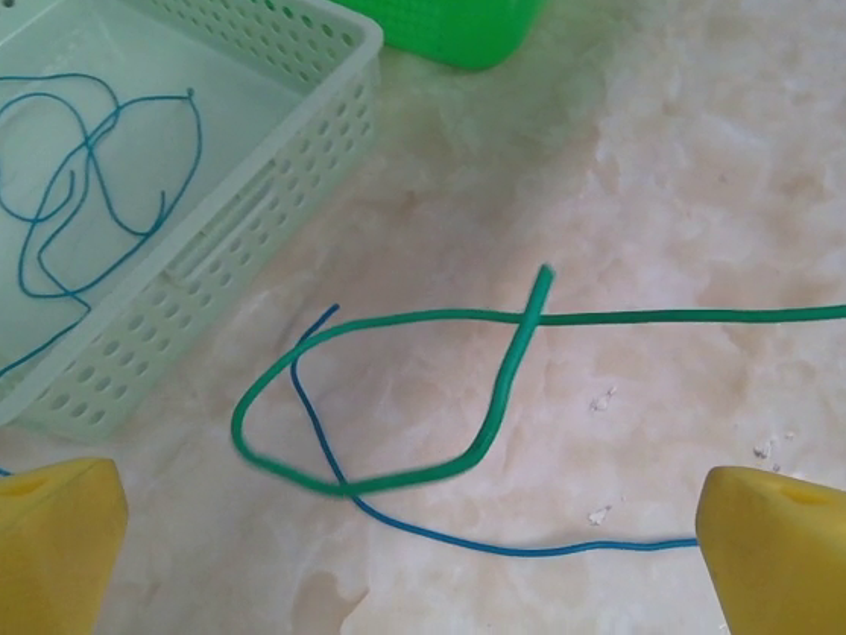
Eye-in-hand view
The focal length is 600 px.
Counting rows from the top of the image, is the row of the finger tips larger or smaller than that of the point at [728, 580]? Smaller.
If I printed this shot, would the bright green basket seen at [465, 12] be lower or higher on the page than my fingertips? Higher.
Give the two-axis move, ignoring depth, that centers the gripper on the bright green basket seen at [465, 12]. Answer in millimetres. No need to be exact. 30 mm to the right; 58 mm up.
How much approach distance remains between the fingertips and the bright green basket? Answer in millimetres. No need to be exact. 296 mm.
